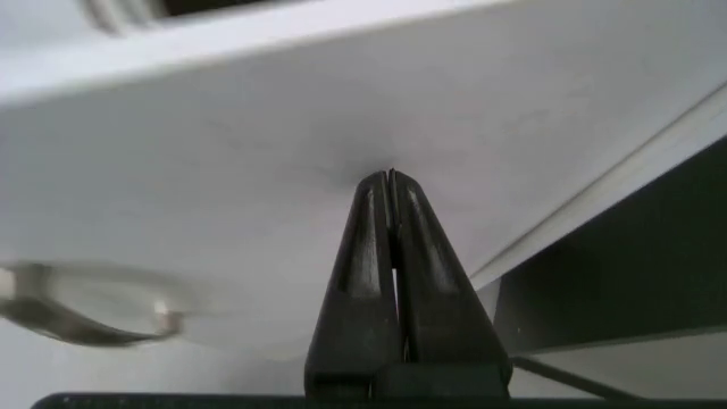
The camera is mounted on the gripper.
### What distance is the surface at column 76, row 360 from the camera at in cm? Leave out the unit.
76.2

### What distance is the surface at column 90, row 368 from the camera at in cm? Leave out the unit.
75.7

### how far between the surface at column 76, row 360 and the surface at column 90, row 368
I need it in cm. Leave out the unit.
3.5

